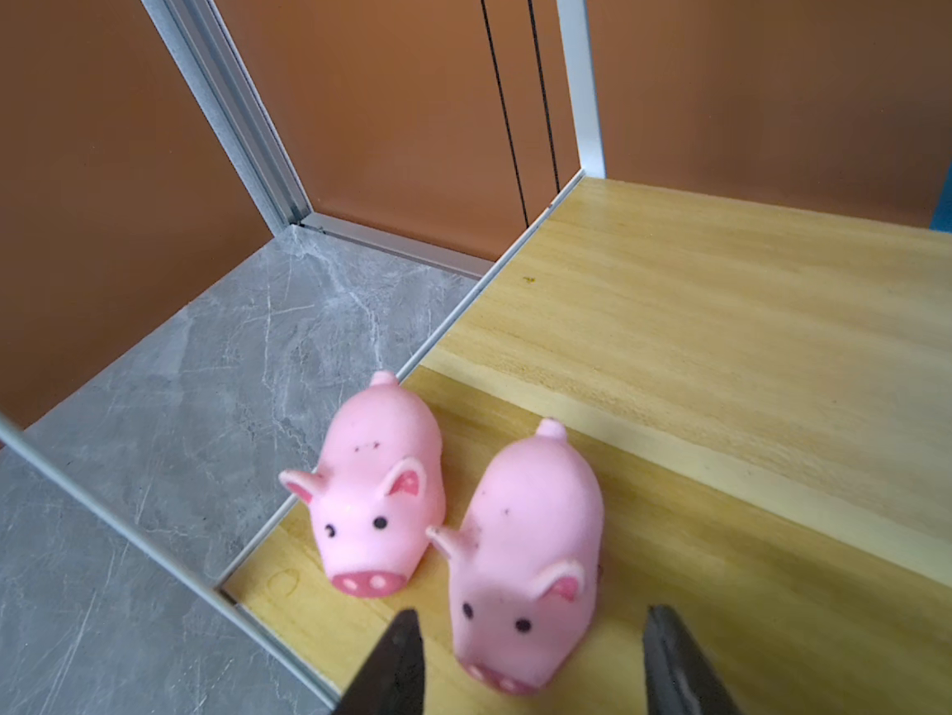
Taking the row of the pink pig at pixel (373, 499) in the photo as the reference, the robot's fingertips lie below it.
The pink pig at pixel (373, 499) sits 47mm from the gripper's fingertips.
